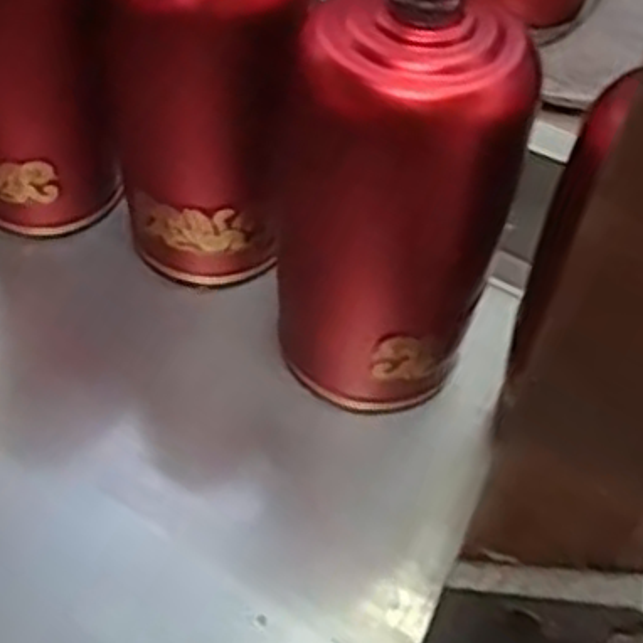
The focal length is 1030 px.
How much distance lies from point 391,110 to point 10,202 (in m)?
0.205

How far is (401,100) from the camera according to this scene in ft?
1.090

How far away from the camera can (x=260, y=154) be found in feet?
1.308

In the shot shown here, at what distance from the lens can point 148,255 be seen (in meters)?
0.465

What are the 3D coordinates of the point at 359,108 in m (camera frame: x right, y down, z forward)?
(0.013, -0.070, 0.336)

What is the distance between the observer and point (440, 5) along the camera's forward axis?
32.2 centimetres

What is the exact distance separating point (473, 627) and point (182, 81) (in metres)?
0.224

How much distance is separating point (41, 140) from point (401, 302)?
0.581 feet

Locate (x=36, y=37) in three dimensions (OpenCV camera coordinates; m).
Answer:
(-0.117, -0.116, 0.403)

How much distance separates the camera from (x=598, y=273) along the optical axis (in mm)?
203

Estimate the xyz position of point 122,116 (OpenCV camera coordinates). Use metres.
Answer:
(-0.086, -0.088, 0.432)

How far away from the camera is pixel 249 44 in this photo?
37.2 cm

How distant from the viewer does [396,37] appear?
0.329m

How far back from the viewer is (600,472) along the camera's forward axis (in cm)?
24.6

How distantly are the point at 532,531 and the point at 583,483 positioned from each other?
0.028 m

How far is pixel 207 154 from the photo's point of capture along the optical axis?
42.2cm
